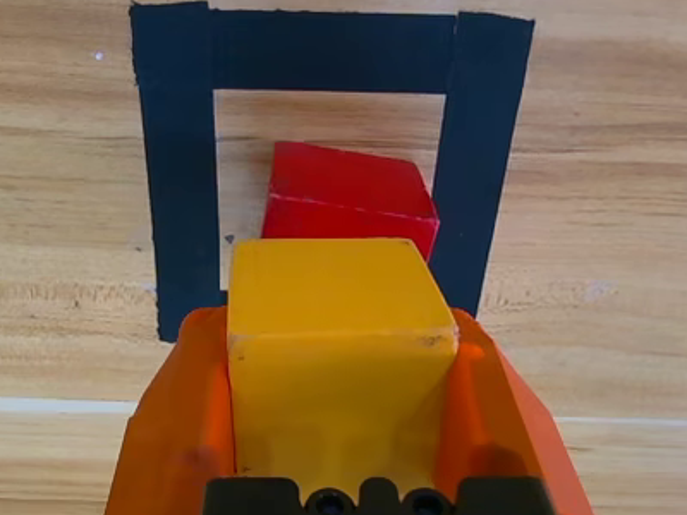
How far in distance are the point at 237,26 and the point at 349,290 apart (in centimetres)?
8.4

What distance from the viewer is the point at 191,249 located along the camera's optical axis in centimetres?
20.2

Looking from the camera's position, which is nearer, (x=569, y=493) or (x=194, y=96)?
(x=569, y=493)

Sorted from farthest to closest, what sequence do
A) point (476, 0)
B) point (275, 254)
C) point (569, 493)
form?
point (476, 0), point (275, 254), point (569, 493)

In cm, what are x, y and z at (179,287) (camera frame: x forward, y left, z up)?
(20.8, 5.1, -0.9)

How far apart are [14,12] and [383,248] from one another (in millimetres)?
114

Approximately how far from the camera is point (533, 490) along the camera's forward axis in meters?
0.081

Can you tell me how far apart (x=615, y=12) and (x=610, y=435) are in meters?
0.144

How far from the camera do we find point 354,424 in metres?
0.125

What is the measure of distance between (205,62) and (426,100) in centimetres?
6.0

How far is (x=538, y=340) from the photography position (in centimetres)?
22.2

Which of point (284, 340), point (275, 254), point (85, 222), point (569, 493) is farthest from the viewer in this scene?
point (85, 222)

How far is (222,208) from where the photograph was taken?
196 millimetres

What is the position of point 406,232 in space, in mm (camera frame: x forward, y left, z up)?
(159, -14, 6)

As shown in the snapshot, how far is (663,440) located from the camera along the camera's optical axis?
245 mm

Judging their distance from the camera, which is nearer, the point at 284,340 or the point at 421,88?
the point at 284,340

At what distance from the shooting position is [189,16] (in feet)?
0.563

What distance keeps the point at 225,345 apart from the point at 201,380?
1.2 centimetres

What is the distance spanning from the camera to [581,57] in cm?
18.1

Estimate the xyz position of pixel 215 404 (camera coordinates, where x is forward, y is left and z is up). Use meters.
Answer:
(0.111, 0.021, -0.025)

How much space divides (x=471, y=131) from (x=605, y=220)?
0.050m

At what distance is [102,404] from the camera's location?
22.8 cm

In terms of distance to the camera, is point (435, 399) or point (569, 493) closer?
point (569, 493)
